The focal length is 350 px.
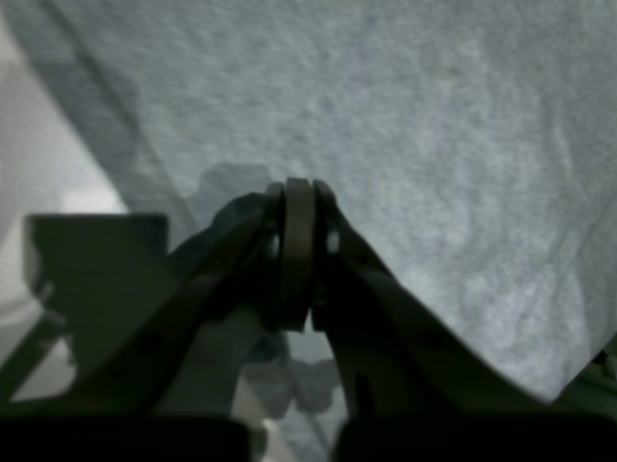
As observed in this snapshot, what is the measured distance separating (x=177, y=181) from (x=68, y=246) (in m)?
0.042

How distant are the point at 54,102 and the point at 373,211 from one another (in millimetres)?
125

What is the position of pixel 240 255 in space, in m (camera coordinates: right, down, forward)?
(-0.017, 0.006, 0.087)

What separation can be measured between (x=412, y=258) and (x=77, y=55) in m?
0.154

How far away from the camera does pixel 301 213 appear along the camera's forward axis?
0.100m

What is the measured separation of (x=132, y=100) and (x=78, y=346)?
8.6cm

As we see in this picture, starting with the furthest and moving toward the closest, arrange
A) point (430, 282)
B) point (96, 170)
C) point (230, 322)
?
point (430, 282) → point (96, 170) → point (230, 322)

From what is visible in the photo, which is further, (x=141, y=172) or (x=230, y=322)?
(x=141, y=172)

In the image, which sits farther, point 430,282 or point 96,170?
point 430,282

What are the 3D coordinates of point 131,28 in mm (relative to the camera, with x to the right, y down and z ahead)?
(-59, -67, 113)

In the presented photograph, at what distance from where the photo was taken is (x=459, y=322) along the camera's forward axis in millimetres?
187

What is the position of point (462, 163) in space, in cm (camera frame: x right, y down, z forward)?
(7.6, -3.3, 17.8)

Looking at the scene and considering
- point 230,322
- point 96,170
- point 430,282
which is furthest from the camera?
point 430,282

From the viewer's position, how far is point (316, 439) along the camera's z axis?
15.5 centimetres

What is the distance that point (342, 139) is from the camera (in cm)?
14.9

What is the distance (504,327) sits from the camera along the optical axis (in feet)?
0.665

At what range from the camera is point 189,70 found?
0.122 m

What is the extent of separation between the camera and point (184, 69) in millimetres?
121

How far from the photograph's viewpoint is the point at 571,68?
0.208 metres

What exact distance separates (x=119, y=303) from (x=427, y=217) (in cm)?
13.8

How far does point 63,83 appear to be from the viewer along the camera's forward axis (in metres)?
0.107

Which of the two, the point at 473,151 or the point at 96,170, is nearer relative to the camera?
the point at 96,170

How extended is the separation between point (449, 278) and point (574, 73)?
0.145 m
